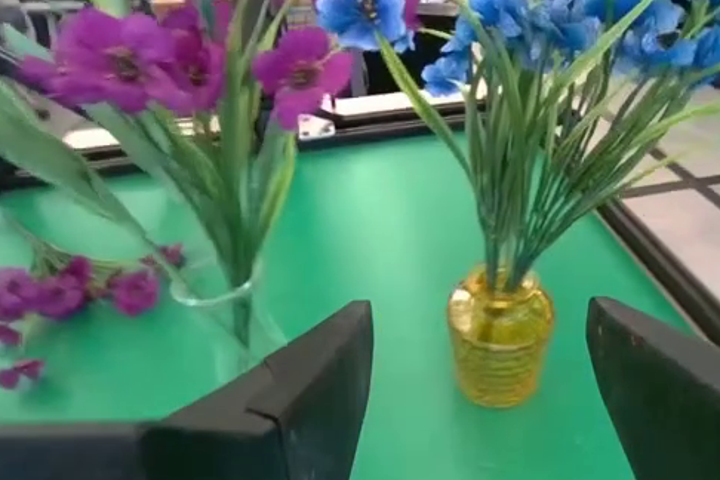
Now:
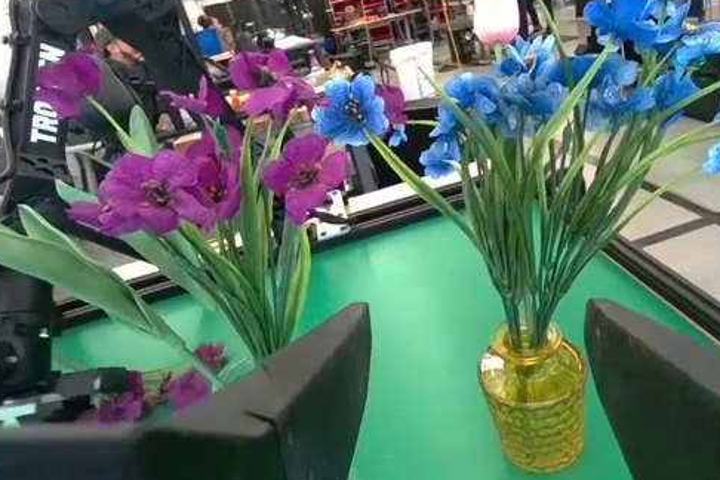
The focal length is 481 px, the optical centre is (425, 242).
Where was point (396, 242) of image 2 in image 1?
[380, 155]
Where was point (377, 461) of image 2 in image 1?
hidden
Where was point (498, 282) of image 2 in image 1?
[484, 220]
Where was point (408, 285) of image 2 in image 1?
[386, 202]
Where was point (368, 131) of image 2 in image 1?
[379, 34]
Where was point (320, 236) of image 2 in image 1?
[302, 136]
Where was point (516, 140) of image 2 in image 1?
[535, 73]
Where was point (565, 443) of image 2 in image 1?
[518, 385]
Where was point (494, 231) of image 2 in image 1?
[490, 167]
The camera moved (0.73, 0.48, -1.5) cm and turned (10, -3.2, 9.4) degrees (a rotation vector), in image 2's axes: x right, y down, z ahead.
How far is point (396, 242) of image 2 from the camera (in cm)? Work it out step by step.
Same point in image 1: (380, 155)
Lens distortion: small
With the camera's turn undone = (380, 155) rotated by (-10, 3.2, -9.4) degrees = (401, 246)
Shift in x = 401 - 396 = 5 px, too small to triangulate
Depth: about 68.8 cm
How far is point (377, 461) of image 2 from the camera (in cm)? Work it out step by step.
Same point in image 1: hidden, so can't triangulate
Depth: about 37.1 cm
